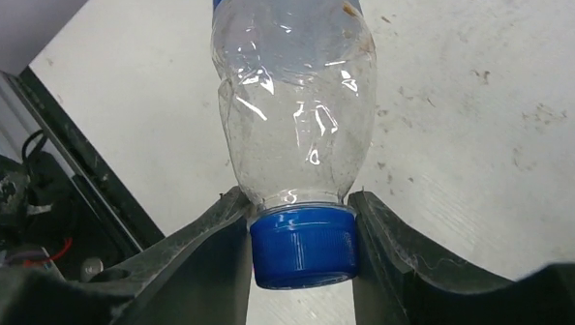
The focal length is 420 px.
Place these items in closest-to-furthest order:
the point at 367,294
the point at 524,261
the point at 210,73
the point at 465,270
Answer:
the point at 465,270
the point at 367,294
the point at 524,261
the point at 210,73

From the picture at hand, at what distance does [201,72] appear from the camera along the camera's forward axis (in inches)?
20.61

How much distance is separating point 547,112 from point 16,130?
0.659 metres

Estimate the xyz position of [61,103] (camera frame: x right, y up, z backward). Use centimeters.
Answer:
(-31.0, 8.3, -58.8)

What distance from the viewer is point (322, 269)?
11.0 cm

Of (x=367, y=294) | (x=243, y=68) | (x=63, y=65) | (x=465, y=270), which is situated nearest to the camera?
(x=465, y=270)

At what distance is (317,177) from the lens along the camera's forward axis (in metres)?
0.119

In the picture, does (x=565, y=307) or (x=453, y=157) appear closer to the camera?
(x=565, y=307)

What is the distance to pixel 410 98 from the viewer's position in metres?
0.427

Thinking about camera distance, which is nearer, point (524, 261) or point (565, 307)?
point (565, 307)

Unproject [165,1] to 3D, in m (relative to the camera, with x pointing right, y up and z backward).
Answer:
(-0.168, 0.222, -0.575)

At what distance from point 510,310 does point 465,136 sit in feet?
1.290

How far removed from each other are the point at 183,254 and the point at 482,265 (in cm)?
35.0

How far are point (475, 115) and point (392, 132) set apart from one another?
8.2cm

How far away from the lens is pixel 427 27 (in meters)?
0.440

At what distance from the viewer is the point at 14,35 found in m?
0.627

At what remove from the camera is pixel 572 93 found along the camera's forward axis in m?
0.376

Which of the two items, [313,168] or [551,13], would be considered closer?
[313,168]

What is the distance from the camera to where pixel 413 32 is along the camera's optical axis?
1.458 feet

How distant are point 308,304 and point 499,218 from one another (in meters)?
0.196

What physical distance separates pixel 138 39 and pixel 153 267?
0.556 m

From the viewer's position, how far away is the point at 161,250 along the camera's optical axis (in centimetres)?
9.1

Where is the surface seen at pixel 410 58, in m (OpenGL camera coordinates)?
(0.132, 0.111, -0.438)
